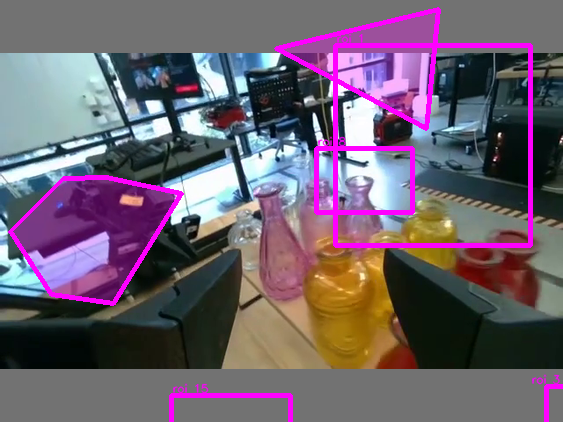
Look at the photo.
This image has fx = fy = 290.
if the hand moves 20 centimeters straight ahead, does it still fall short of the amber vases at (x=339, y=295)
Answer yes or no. No.
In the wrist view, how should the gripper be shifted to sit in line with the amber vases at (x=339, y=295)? 3.1 centimeters to the right and 9.0 centimeters down.
